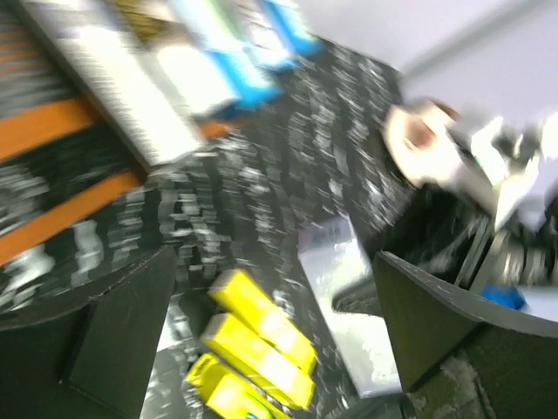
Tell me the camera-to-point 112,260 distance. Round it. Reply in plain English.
37 centimetres.
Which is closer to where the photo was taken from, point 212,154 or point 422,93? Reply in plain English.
It's point 212,154.
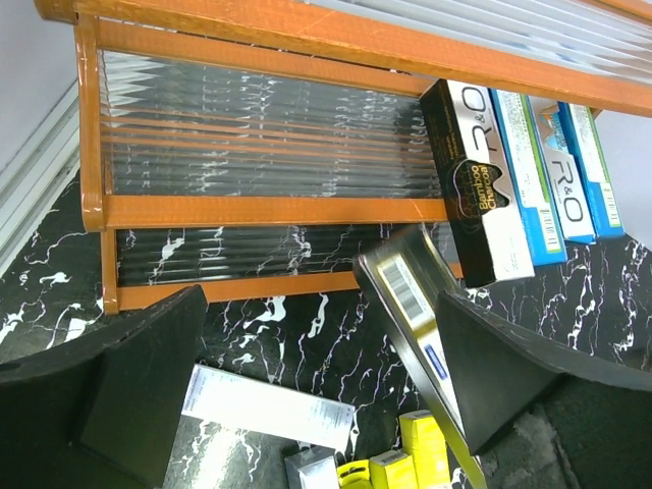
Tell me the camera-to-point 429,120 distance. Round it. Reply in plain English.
36 centimetres.
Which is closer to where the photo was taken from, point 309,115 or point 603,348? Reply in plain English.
It's point 309,115.
